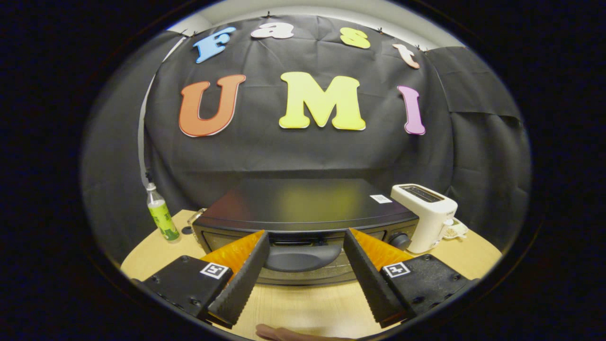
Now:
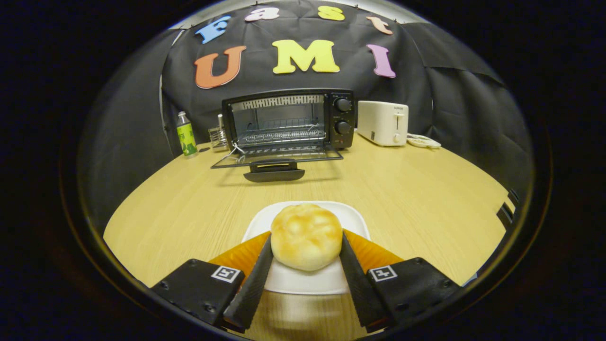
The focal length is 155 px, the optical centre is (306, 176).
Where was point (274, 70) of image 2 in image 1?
[281, 122]
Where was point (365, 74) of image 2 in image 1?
[395, 132]
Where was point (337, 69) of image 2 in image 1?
[362, 125]
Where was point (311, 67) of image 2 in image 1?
[331, 121]
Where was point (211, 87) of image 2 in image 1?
[197, 136]
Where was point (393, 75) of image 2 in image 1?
[423, 131]
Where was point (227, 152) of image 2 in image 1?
hidden
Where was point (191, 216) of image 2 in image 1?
out of view
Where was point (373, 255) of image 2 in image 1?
on the gripper
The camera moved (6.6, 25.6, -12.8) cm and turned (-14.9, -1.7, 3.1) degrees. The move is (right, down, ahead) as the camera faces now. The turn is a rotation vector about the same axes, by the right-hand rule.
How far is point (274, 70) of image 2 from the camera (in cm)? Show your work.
Match in image 1: (281, 122)
Lens distortion: too large to triangulate
Depth ≈ 58.4 cm
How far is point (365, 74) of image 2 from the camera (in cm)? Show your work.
Match in image 1: (395, 132)
Lens distortion: too large to triangulate
Depth ≈ 62.1 cm
